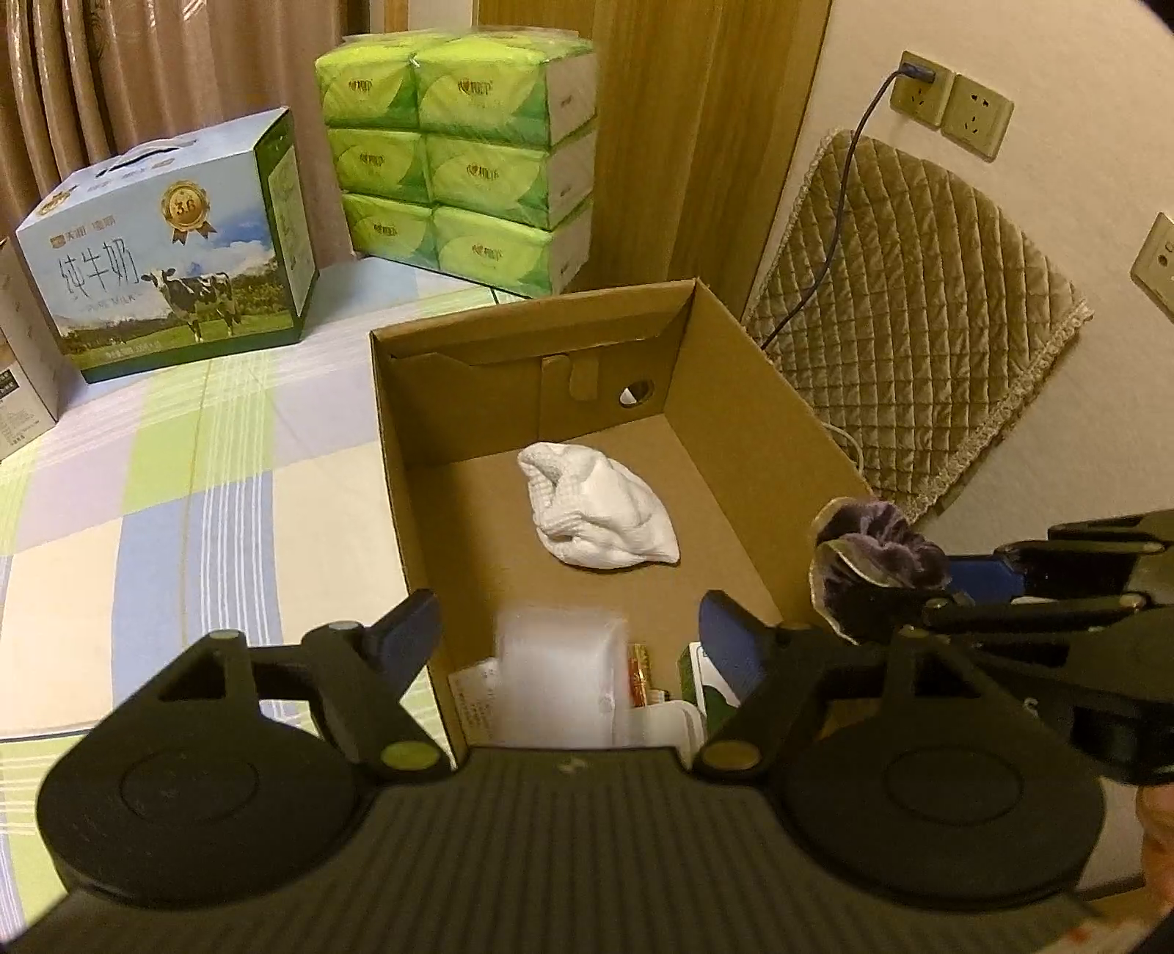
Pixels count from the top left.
60 millimeters of clearance, enough for the crumpled white cloth? Answer yes or no.
No.
From the camera, how far is the open brown cardboard box? I need it in millimetres.
324
Which is the far one, the checked pastel bedsheet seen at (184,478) or the stacked green tissue packs?
stacked green tissue packs
